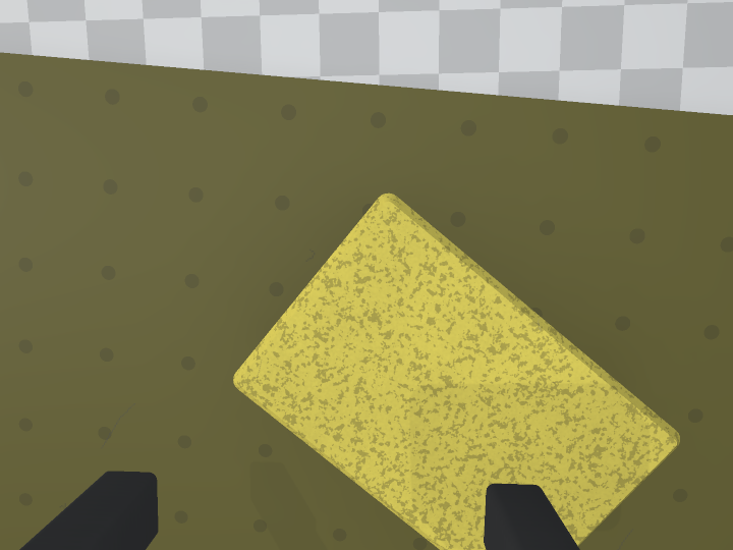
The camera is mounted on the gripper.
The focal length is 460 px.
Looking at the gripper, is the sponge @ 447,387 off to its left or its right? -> right
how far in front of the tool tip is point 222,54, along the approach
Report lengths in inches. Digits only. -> 2.1
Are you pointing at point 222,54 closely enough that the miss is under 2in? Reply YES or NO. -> NO
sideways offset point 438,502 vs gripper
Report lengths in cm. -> 2.7 right
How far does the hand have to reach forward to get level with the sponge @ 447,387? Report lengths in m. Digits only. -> 0.024
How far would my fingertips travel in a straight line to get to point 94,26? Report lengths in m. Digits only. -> 0.146
